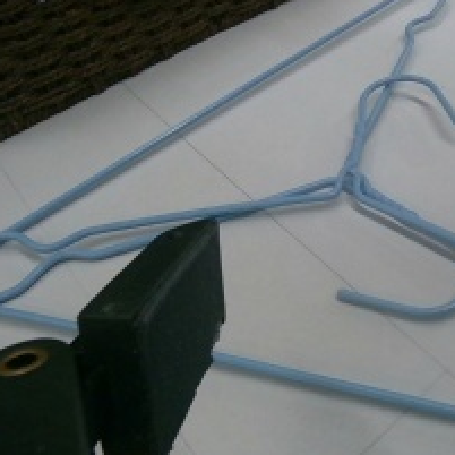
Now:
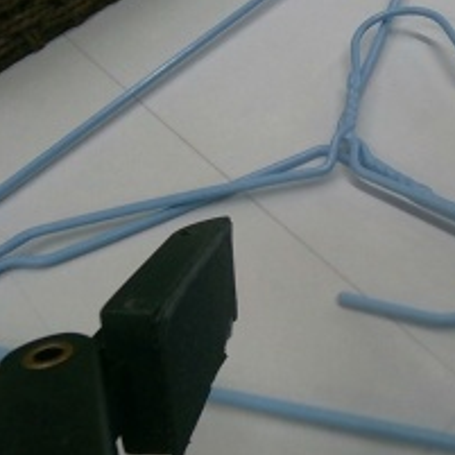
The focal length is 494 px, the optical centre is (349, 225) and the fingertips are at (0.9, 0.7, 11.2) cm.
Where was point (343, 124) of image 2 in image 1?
[348, 162]
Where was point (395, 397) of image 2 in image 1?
[378, 370]
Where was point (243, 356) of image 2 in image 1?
[255, 334]
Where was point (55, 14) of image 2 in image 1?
[117, 66]
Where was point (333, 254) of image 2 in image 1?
[335, 261]
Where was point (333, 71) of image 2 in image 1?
[343, 122]
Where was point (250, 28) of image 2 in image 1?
[276, 85]
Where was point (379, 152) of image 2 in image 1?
[377, 185]
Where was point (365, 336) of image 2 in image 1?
[356, 323]
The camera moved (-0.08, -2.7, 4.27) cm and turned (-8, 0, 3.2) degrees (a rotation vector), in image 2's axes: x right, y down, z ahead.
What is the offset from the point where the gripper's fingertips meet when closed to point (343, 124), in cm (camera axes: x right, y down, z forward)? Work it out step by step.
Same point in image 1: (348, 162)
Lens distortion: small
Without the rotation = (348, 162) rotated by (8, 0, -3.2) degrees = (342, 90)
Shift in y = 90 - 124 = -34 px
Pixels from centre = 90 - 225 = -135 px
Depth = (focal length * move down - pixels from centre * move ahead) / shift = (494 * (-2.7) - (-135) * 4.27) / (-34) = (-1333.8 - (-576.45)) / (-34) = -757.35 / (-34) = 22.3 cm
Right of the camera = (x - centre x) * depth / focal length = (343 - 349) * 22.3 / 494 = -0.3 cm
Down from the camera = (y - centre y) * depth / focal length = (124 - 225) * 22.3 / 494 = -4.6 cm
From the fingertips = (right, down, depth) - fingertips = (-0.3, -4.6, 22.3) - (0.9, 0.7, 11.2) = (-1.2, -5.3, 11.1) cm
If I closed now, would that point be between the fingertips? no
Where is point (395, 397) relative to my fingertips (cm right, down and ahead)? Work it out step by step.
Same point in image 1: (378, 370)
Lens distortion: small
Without the rotation = (378, 370) rotated by (8, 0, -3.2) degrees = (383, 296)
Shift in y = 296 - 397 = -101 px
Pixels from centre = 296 - 225 = 71 px
Depth = (focal length * move down - pixels from centre * move ahead) / shift = (494 * (-2.7) - 71 * 4.27) / (-101) = (-1333.8 - 303.17) / (-101) = -1636.97 / (-101) = 16.2 cm
Right of the camera = (x - centre x) * depth / focal length = (395 - 349) * 16.2 / 494 = 1.5 cm
Down from the camera = (y - centre y) * depth / focal length = (397 - 225) * 16.2 / 494 = 5.6 cm
From the fingertips = (right, down, depth) - fingertips = (1.5, 5.6, 16.2) - (0.9, 0.7, 11.2) = (0.6, 4.9, 5.0) cm
If I closed now, would that point be between the fingertips? no
